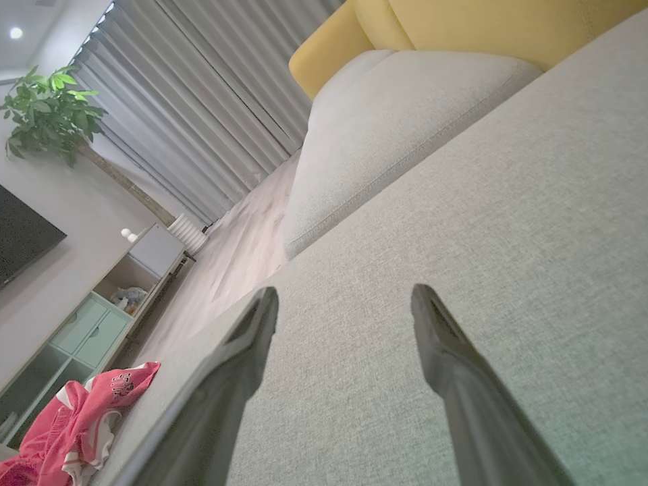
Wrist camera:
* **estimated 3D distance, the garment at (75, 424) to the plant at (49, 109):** 3.3 m
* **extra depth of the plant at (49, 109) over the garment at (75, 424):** 2.3 m
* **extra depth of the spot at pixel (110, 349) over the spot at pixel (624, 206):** 1.9 m
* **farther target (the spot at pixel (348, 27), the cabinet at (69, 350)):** The spot at pixel (348, 27)
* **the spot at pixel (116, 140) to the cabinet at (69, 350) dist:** 2.7 m
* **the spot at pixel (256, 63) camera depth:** 3.4 m
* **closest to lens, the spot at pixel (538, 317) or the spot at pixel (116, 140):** The spot at pixel (538, 317)
